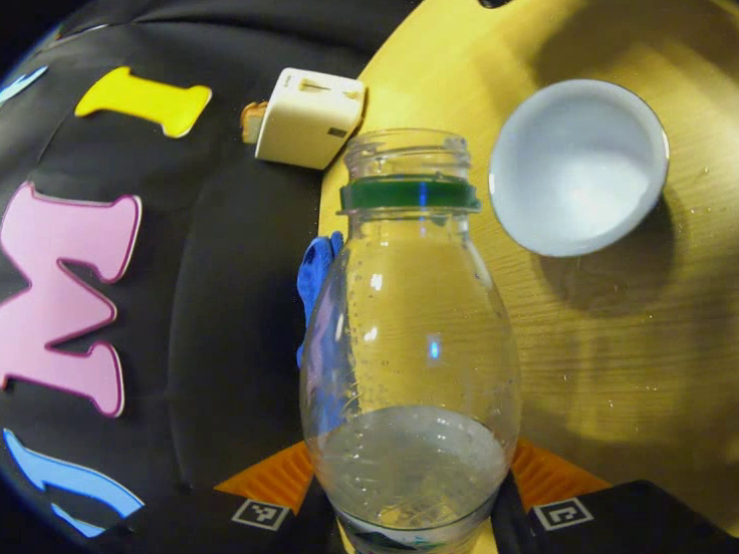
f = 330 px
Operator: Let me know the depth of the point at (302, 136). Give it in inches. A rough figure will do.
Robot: 19 in
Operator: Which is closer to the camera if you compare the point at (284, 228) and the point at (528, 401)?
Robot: the point at (528, 401)
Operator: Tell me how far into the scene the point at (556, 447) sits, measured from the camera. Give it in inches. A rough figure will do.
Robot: 5 in
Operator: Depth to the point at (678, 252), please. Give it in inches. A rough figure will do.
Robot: 4 in
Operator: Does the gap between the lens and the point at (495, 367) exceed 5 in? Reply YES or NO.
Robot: NO
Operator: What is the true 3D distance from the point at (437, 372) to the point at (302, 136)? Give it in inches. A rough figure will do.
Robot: 20 in
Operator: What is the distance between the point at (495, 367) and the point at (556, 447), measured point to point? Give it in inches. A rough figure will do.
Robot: 5 in
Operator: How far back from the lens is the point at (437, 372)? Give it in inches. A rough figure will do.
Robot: 3 in
